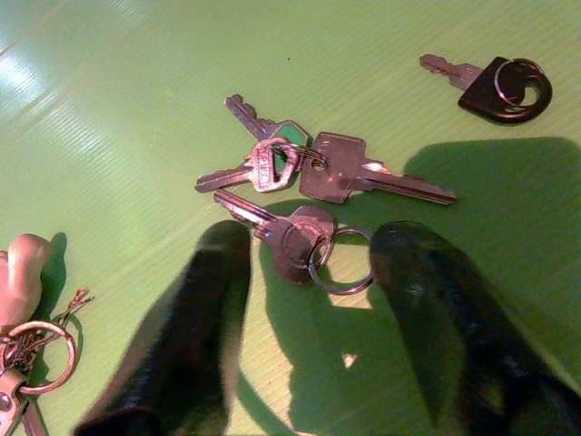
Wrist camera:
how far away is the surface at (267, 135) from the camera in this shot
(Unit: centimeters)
That's 13 centimetres.

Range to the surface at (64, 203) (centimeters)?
Roughly 16 centimetres.

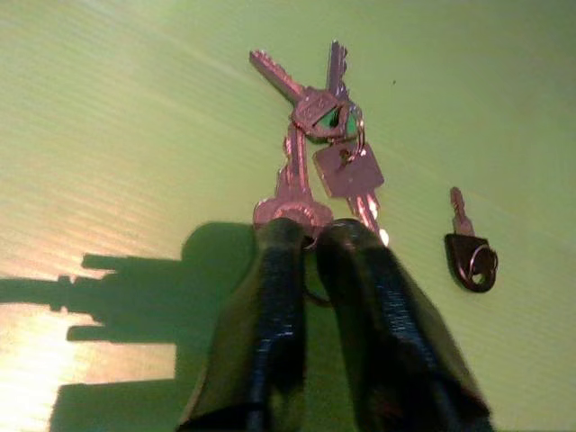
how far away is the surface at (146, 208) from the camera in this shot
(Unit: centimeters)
That's 11 centimetres.

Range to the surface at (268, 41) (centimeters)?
Roughly 14 centimetres.

